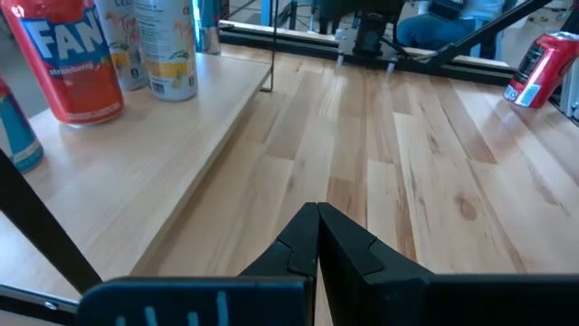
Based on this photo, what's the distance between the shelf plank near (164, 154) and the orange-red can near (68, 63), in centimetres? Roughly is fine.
about 11 centimeters
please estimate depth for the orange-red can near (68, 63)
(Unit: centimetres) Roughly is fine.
about 25 centimeters
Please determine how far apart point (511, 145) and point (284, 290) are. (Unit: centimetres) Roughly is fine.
about 52 centimeters
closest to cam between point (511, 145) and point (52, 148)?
point (52, 148)
